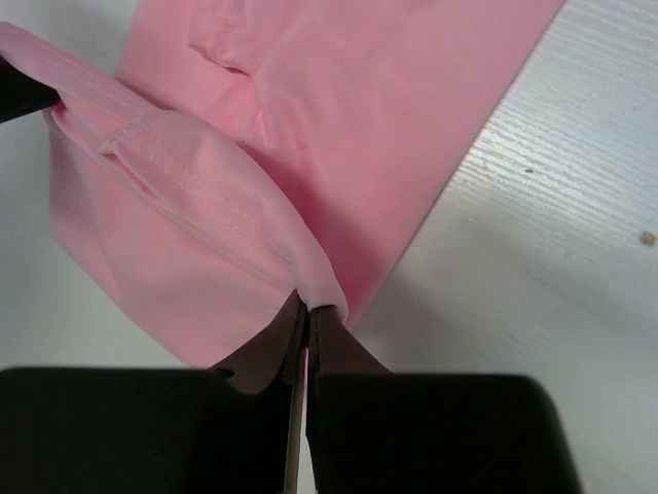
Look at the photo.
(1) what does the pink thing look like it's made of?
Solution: soft fabric
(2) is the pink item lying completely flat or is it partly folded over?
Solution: partly folded over
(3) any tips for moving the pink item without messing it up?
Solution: keep a gentle but firm grip on the edge and move it slowly so it doesn't bunch up.
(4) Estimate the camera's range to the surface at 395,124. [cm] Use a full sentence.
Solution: Looking through the camera, the surface at 395,124 is about 19.7 cm away.
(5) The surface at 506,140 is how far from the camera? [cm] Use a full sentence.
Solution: From the lens, the surface at 506,140 is about 18.0 cm away.
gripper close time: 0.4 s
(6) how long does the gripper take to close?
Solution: the gripper takes 0.4 s to close.
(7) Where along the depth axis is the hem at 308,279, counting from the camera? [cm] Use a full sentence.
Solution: The range from the camera to the hem at 308,279 is 13.0 cm.
